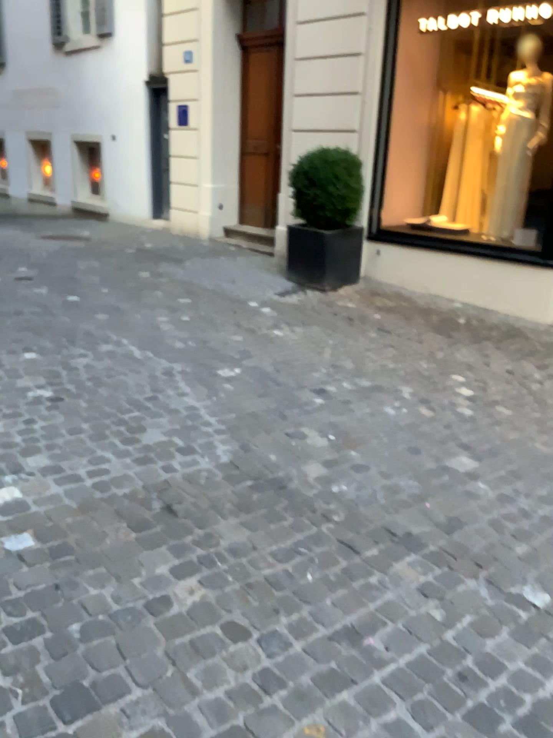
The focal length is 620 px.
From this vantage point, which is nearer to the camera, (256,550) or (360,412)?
(256,550)

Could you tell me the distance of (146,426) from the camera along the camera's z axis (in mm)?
3053

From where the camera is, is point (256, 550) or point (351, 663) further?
point (256, 550)

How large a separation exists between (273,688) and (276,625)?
24 cm

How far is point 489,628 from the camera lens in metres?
1.96

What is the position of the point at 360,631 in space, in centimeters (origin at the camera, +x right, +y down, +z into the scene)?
(26, 82, 187)

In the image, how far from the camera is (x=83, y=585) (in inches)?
75.1

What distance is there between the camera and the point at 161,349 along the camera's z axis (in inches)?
167

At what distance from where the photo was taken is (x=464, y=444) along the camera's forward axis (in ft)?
11.0

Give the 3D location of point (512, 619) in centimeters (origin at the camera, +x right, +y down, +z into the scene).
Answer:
(77, 84, 201)

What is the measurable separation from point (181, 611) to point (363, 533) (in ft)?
2.70

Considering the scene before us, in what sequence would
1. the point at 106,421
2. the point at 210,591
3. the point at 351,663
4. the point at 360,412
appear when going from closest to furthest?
1. the point at 351,663
2. the point at 210,591
3. the point at 106,421
4. the point at 360,412

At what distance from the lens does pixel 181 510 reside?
2.39 m

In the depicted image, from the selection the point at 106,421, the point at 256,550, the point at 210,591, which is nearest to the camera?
the point at 210,591

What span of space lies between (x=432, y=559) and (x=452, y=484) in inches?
26.2

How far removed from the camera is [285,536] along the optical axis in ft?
7.58

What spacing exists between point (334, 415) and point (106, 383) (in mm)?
1305

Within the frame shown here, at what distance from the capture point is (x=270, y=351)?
447cm

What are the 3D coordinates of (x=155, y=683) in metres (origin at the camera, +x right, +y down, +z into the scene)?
(-0.31, 0.83, 1.59)

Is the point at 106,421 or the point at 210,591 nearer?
the point at 210,591

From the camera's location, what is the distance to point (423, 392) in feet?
13.4

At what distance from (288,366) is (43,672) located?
9.23 feet

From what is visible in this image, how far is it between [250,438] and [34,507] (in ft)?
3.70
